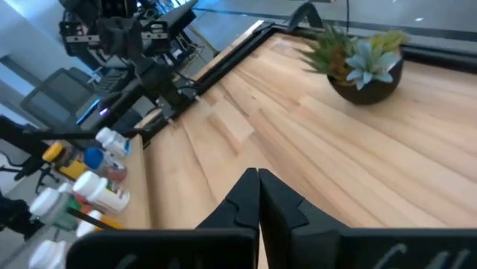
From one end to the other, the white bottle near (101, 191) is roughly 10.2cm.
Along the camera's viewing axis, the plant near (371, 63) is 30.6cm out.
